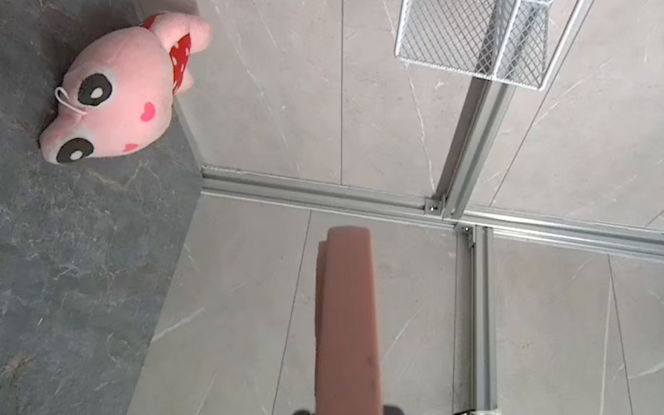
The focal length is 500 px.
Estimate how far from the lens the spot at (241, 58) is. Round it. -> It's 62cm away.
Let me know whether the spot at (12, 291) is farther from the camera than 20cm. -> Yes.
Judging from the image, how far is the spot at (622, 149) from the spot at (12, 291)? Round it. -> That's roughly 70cm.
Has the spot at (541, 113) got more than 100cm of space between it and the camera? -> No.
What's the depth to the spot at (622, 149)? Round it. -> The camera is 65cm from the spot at (622, 149).
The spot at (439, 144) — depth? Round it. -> Depth: 71cm.
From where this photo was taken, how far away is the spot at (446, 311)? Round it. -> Approximately 79cm.
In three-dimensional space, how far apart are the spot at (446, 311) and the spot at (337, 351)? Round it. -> That's roughly 73cm.
